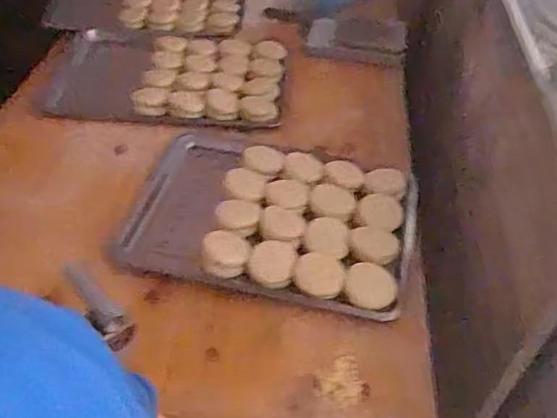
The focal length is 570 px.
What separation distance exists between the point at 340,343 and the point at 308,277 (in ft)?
0.355

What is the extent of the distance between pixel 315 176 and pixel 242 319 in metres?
0.295

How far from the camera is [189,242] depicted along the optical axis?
833 millimetres

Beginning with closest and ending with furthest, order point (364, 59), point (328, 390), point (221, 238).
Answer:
point (328, 390), point (221, 238), point (364, 59)

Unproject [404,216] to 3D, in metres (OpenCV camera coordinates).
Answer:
(0.197, 0.012, 0.888)

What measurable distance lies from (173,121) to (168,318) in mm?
451

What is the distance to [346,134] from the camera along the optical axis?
1.082 meters

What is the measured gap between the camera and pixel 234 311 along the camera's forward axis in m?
0.750

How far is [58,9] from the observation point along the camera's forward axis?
4.330 ft

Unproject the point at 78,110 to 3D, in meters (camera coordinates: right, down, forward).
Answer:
(-0.384, -0.189, 1.085)

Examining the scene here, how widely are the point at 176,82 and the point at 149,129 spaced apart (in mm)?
125

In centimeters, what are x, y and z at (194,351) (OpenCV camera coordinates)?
(-10.5, 17.7, 70.4)

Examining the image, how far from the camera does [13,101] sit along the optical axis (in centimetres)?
104.9

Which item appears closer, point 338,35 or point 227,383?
point 227,383

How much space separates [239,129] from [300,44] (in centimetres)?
33.9

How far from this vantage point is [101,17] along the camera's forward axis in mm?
1289

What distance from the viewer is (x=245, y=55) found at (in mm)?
1203

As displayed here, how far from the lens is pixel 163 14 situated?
4.288 ft

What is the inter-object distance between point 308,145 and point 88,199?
15.49 inches

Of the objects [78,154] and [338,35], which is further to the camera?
[338,35]

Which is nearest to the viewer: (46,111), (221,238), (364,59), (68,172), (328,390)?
(328,390)

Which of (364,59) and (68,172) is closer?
(68,172)

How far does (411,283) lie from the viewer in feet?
2.627
